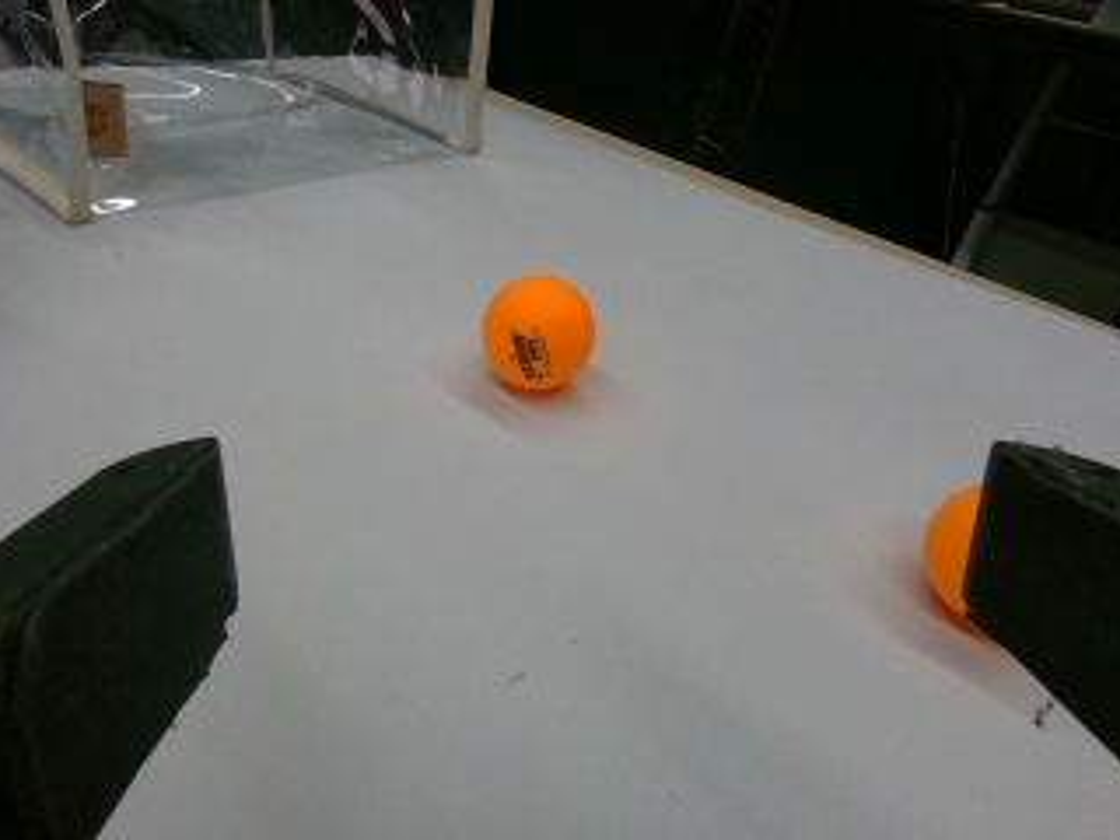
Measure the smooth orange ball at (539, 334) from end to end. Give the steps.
Real span ≈ 4.0 cm
Edge pixels: (539, 274), (539, 390)
Span in the image = 390 - 274 = 116 px
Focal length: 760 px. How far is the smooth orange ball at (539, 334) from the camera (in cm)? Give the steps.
Depth = focal length × real span / span in the image = 760 × 4.0 / 116 = 26.2 cm
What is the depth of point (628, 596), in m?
0.206
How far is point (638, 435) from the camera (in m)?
0.267
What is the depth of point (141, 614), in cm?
6.7
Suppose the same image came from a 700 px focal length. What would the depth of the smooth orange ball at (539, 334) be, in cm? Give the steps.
Depth = focal length × real span / span in the image = 700 × 4.0 / 116 = 24.1 cm
